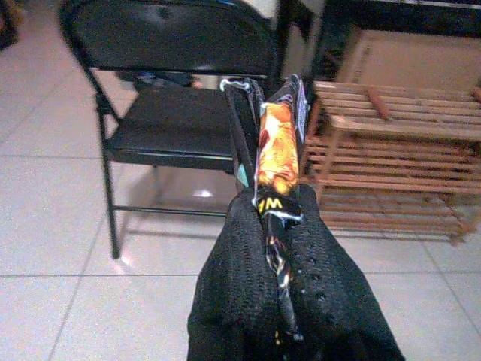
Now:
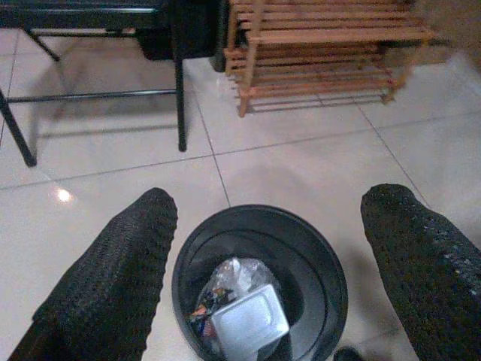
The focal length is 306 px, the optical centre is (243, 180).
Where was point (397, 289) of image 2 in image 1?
on the gripper
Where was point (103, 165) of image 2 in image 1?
[171, 268]
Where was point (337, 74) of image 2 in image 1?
[403, 208]
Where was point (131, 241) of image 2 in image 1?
on the gripper
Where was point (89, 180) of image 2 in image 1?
[157, 280]
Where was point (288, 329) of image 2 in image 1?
out of view
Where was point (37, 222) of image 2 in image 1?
[106, 313]
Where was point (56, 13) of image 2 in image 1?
[167, 155]
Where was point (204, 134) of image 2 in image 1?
hidden
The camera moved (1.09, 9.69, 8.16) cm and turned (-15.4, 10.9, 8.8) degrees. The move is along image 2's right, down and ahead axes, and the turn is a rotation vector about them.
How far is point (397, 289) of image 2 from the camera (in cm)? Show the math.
Same point in image 1: it moves with the camera, so can't triangulate
Estimated depth ≈ 7.9 cm
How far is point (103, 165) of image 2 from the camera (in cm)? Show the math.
Same point in image 1: (171, 268)
Lens distortion: small
Corrected for the turn = (171, 268) rotated by (15.4, -10.9, -8.8) degrees = (119, 201)
Parallax in y = 201 - 165 = 36 px
Pixels from centre = 201 - 180 = 21 px
Depth = (focal length · move down - pixels from centre · move ahead) / parallax = (306 · 9.69 - 21 · 8.16) / 36 = (2965.14 - 171.36) / 36 = 2793.78 / 36 = 77.6 cm
